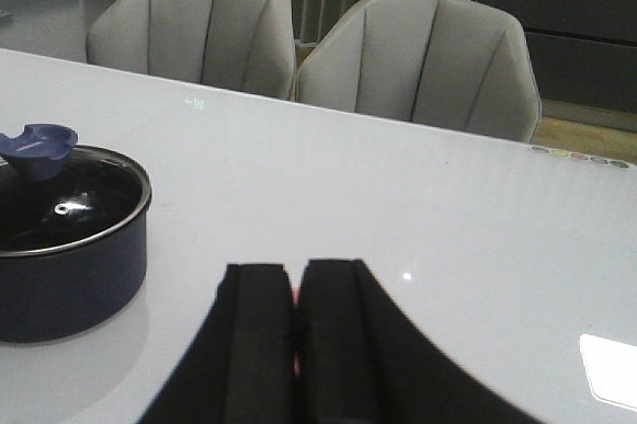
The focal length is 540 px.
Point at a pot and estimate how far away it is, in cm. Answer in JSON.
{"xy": [41, 258], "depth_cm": 37.7}
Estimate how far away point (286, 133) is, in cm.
81.3
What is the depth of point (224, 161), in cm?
71.5
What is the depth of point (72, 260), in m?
0.390
